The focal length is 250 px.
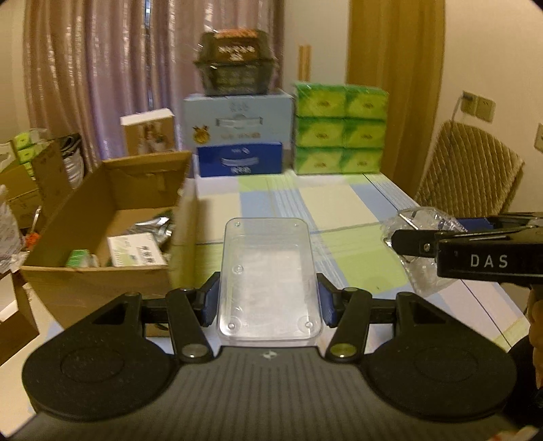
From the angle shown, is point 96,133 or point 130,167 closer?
point 130,167

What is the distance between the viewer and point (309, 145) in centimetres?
64.9

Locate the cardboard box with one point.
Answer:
(112,237)

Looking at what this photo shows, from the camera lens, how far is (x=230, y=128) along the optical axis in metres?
0.606

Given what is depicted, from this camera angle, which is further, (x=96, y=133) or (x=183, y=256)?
(x=96, y=133)

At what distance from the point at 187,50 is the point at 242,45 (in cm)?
105.4

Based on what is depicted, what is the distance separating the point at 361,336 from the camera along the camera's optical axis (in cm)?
6.6

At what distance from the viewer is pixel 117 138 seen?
1.412m

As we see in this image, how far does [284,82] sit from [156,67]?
0.798 meters

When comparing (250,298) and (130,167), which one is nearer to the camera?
(250,298)

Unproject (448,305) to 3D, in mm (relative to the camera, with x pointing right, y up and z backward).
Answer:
(292, -145, -320)

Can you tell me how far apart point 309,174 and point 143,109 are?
4.141ft

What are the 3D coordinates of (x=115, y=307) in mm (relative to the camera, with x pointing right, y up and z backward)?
(-57, -34, -77)

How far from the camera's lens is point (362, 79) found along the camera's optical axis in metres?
0.770

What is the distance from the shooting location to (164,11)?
1035mm

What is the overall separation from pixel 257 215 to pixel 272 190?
0.110 metres

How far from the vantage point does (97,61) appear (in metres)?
1.078

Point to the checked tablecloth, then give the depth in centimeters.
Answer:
(343,210), 55.4 centimeters

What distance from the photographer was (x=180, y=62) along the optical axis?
4.146ft

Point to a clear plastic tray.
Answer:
(270, 278)
